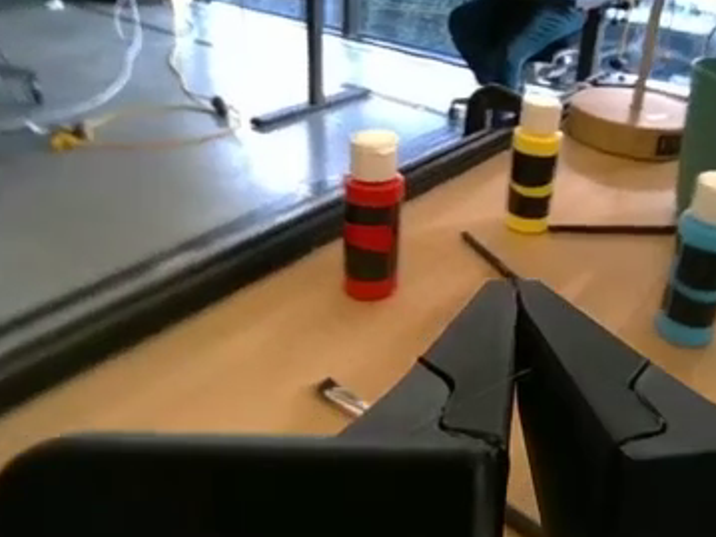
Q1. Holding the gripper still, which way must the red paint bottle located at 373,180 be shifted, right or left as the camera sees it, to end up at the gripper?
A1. right

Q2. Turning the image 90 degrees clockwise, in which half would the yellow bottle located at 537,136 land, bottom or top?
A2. bottom

